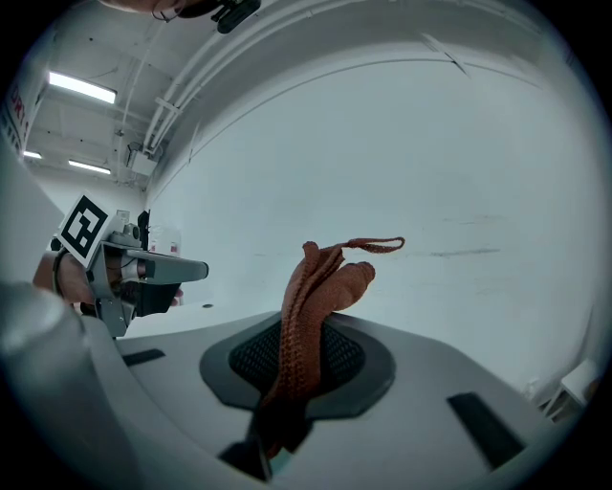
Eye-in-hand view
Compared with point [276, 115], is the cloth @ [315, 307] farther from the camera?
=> No
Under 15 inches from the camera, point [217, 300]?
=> No
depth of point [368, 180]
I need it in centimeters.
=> 49.9
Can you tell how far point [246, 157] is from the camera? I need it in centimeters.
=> 83.2
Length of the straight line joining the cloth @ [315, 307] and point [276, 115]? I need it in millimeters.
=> 1107
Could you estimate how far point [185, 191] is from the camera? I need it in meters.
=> 1.279
